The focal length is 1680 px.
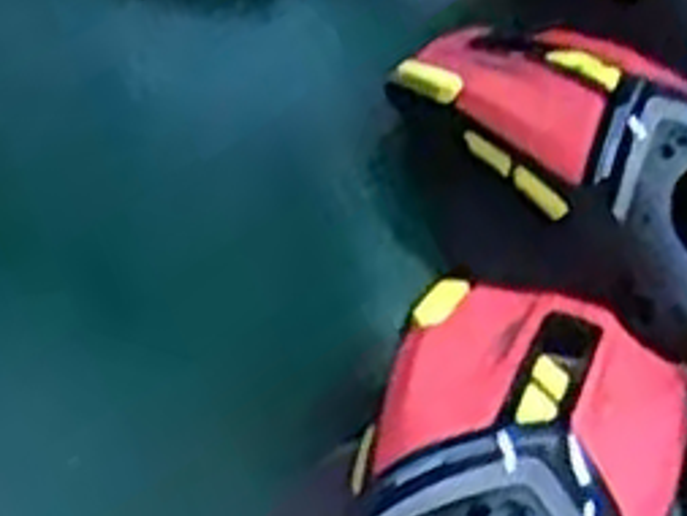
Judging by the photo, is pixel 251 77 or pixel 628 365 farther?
pixel 251 77

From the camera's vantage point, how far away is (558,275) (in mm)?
397

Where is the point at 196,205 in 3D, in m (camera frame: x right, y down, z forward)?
(-0.038, -0.014, 0.433)

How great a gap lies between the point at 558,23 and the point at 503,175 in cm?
7.8

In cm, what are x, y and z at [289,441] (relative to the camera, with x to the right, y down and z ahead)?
(-1.2, 4.1, 37.6)

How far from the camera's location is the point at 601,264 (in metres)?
0.392

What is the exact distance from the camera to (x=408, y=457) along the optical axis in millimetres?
322

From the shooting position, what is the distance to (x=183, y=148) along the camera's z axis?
44.3 cm

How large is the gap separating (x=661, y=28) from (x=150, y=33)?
0.142 metres

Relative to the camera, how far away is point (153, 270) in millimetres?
420

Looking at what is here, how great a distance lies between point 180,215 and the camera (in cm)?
43.0

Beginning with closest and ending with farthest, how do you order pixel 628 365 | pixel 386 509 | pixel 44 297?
pixel 386 509 < pixel 628 365 < pixel 44 297

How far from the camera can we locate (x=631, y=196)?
1.308 feet

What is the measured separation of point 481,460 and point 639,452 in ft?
0.146

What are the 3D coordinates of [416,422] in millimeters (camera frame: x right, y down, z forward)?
(14, 32, 331)

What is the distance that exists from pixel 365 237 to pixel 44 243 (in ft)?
0.262

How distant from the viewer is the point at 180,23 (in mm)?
465

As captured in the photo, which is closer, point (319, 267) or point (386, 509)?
point (386, 509)

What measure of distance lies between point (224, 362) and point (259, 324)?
0.55 inches

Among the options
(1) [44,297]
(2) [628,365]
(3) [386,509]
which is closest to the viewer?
(3) [386,509]

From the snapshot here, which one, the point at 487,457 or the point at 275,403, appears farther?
the point at 275,403

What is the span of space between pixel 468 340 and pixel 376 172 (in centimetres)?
8.2

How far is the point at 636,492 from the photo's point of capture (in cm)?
33.9
